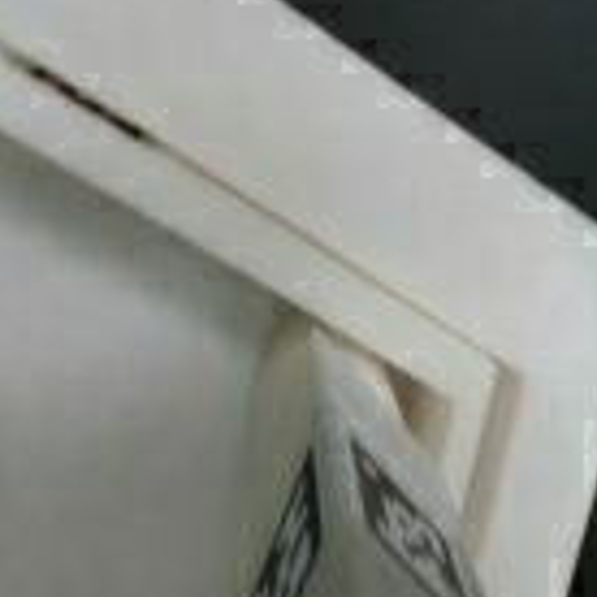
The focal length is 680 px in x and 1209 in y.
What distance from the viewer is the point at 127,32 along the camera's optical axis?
4.58 inches

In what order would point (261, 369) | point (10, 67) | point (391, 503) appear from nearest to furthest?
point (391, 503)
point (10, 67)
point (261, 369)

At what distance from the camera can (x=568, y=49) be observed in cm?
15.2

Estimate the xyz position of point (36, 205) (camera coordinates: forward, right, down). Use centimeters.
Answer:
(14.7, -5.4, -1.1)

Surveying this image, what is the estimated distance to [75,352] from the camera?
0.498ft

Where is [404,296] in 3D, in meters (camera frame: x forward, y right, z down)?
(0.127, 0.020, 0.000)

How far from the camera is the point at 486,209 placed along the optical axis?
0.12m

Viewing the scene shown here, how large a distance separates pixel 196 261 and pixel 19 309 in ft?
0.12

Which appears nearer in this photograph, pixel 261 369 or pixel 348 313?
pixel 348 313

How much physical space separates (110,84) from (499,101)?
8.4 centimetres

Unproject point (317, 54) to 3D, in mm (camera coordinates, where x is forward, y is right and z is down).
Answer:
(119, 3, -24)

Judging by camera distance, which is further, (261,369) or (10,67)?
(261,369)

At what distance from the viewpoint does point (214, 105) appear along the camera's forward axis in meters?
0.12

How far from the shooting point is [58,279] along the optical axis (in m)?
0.15

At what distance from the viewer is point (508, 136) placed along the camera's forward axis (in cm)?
15.4

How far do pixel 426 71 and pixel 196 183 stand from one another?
2.24 inches

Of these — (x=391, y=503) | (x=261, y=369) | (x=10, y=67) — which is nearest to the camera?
(x=391, y=503)

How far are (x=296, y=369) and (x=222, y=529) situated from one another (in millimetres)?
43

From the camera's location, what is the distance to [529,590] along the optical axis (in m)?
0.14

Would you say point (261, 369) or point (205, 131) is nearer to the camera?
point (205, 131)

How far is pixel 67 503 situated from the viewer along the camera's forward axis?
156 millimetres
